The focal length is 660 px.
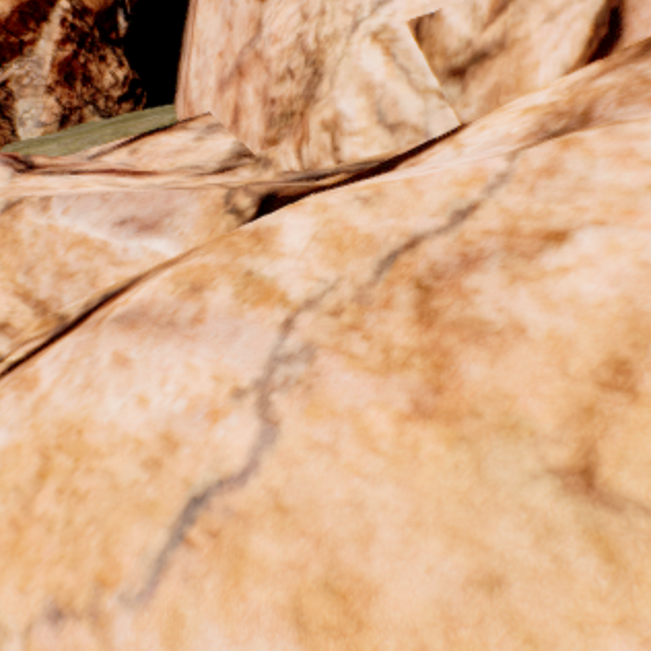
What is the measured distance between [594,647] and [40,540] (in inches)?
117

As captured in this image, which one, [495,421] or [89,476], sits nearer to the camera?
[495,421]

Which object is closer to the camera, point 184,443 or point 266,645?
point 266,645

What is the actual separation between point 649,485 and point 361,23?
6.83 metres

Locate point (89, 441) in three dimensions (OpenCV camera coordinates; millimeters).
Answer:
(-1563, 726, 4489)

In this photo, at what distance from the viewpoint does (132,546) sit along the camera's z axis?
385 cm

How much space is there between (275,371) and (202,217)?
3446 millimetres

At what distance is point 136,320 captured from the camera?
5.18m

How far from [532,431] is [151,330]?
2883mm

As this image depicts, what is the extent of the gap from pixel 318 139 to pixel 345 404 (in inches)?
193

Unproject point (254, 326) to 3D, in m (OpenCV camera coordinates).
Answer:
(-0.50, -0.03, 4.66)

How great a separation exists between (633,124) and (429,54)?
4155 mm

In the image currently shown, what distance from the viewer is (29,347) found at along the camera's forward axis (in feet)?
20.3

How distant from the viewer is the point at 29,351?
19.7 ft

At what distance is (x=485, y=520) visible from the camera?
10.7ft

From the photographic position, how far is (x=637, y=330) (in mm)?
3338

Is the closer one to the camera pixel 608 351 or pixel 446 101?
pixel 608 351

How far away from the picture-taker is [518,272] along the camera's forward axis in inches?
152

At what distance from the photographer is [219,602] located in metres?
3.47

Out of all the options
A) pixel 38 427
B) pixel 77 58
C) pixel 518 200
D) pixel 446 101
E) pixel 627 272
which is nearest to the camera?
pixel 627 272

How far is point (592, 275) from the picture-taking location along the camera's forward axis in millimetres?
3616

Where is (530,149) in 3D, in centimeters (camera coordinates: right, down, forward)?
(136, -119, 433)

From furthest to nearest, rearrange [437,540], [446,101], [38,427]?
[446,101] > [38,427] > [437,540]
